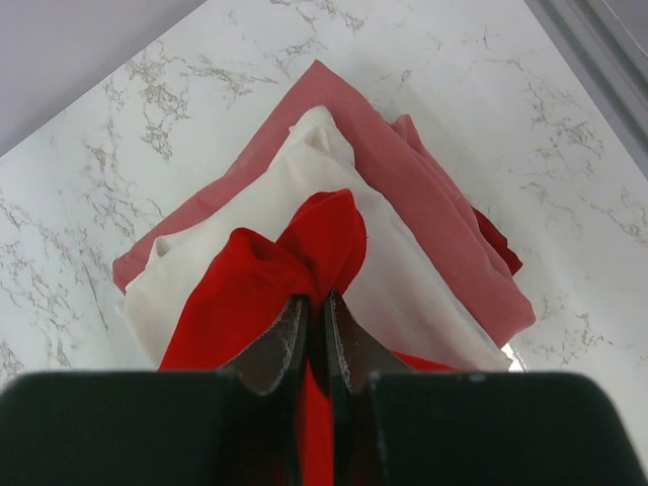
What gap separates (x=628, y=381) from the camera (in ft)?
0.961

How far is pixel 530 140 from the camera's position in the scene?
325 millimetres

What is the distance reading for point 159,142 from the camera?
0.434 meters

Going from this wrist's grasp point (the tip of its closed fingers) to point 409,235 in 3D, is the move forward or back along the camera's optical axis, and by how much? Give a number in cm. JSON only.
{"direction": "forward", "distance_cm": 10.2}

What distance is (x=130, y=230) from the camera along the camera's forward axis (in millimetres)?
436

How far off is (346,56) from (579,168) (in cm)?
22.7

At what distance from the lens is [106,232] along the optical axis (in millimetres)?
446

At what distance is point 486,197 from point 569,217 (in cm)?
6.4

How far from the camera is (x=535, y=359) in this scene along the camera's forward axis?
1.023 ft

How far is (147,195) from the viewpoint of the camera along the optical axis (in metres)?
0.433

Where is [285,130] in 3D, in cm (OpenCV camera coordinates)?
(-2.8, -8.6, 30.0)

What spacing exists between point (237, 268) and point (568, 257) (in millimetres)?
279

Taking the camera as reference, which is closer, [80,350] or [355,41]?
[355,41]

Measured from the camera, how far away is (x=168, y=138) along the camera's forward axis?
1.413 feet

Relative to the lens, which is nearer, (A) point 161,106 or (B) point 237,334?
(B) point 237,334

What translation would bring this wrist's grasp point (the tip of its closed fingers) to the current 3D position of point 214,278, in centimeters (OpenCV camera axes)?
(-4.0, -0.7, 0.4)

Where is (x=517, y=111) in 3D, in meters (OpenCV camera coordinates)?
(0.164, -0.111, 0.329)

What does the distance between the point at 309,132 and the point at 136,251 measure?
191 millimetres

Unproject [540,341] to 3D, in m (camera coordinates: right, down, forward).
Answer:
(0.173, 0.078, 0.311)

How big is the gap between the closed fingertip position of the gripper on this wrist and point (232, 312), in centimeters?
3.3

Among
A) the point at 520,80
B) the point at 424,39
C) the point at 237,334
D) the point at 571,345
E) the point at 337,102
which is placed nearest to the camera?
the point at 237,334

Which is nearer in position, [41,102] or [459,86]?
[459,86]

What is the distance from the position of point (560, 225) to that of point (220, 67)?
36.1 centimetres

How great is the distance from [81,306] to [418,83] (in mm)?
432

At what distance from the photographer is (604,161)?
0.308 m

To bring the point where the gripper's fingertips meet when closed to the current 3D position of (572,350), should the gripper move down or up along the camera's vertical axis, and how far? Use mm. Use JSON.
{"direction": "down", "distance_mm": 62}

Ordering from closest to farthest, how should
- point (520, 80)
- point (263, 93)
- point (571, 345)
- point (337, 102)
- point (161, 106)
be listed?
point (337, 102), point (571, 345), point (520, 80), point (263, 93), point (161, 106)
